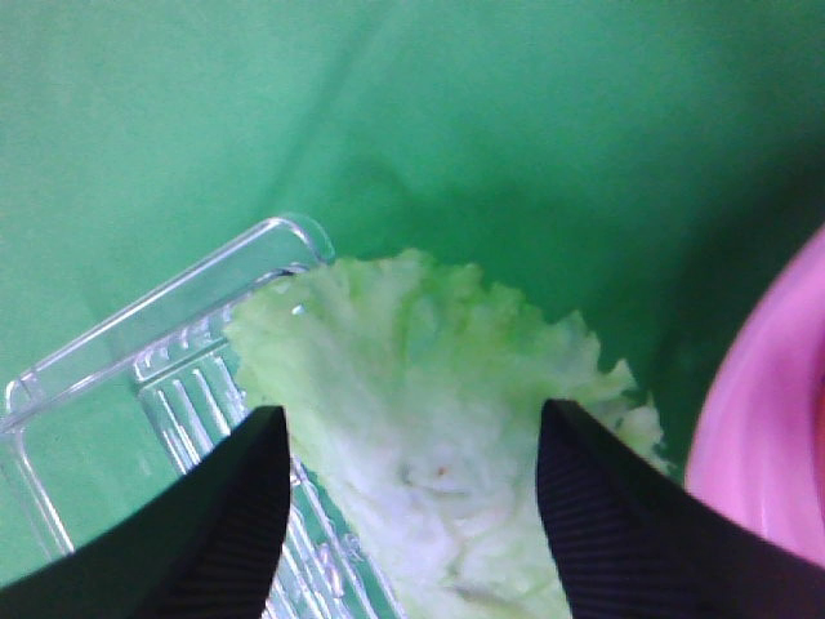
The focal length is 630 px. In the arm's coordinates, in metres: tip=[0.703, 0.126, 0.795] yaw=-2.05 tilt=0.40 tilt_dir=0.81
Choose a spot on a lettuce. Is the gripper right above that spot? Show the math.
Lettuce: at (438, 427)
Spot straight below the gripper: (427, 426)
Gap right in the picture ≈ 0.002 m
Gap up in the picture ≈ 0.000 m
Picture right, in the arm's axes = (cos(yaw), sin(yaw)) = (cos(-2.05), sin(-2.05)) = (-0.461, -0.887)
Picture up, in the arm's axes = (-sin(yaw), cos(yaw)) = (0.887, -0.461)
Move = gap right * picture right + gap up * picture up = 0.002 * (-0.461, -0.887) + 0.000 * (0.887, -0.461) = (-0.001, -0.002) m
Target = tip + move = (0.703, 0.126) + (-0.001, -0.002) = (0.702, 0.124) m
Length of the move = sqrt((-0.001)^2 + (-0.002)^2) = 0.002 m
Lined up (within 0.02 m)? 0.002 < 0.02, so yes
